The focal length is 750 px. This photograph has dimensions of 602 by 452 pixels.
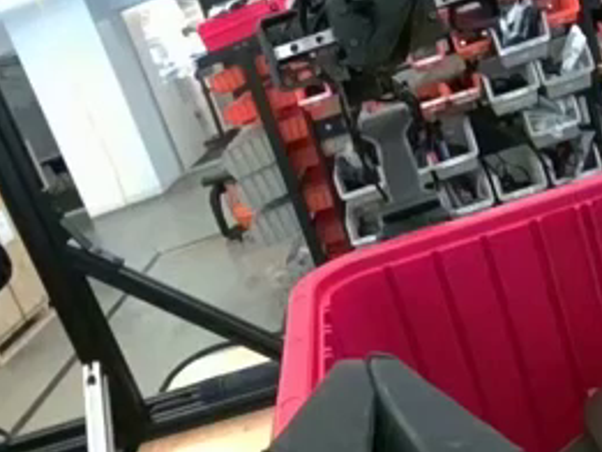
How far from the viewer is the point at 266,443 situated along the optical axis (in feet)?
2.357

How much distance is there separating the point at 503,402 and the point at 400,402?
44.7cm

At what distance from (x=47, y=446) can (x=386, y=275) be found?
0.547 meters

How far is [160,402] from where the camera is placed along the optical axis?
33.22 inches

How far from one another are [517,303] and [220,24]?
239.2 cm

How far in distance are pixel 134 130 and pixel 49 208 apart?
4.905 m

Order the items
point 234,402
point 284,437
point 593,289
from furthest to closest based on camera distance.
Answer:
point 234,402, point 593,289, point 284,437

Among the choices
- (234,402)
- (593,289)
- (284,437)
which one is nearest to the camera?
(284,437)

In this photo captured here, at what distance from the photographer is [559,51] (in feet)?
7.562

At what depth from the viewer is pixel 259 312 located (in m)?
3.294

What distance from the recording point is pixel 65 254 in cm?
75.6

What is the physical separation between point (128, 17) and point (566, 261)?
5285 millimetres

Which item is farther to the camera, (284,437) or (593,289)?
(593,289)

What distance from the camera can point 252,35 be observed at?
2604 mm

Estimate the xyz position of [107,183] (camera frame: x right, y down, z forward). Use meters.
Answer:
(-1.447, -0.311, 5.598)

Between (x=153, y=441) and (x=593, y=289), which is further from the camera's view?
(x=153, y=441)

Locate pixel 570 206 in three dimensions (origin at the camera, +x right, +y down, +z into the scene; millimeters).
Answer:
(168, -12, 471)

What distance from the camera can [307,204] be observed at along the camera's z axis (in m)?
2.831

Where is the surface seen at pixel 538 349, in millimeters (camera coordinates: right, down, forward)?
(157, 82, 494)

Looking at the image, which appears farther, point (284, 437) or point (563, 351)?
point (563, 351)

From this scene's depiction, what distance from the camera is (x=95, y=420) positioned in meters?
0.770

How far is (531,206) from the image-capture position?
0.474 m

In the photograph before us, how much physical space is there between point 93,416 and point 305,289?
40.7 centimetres
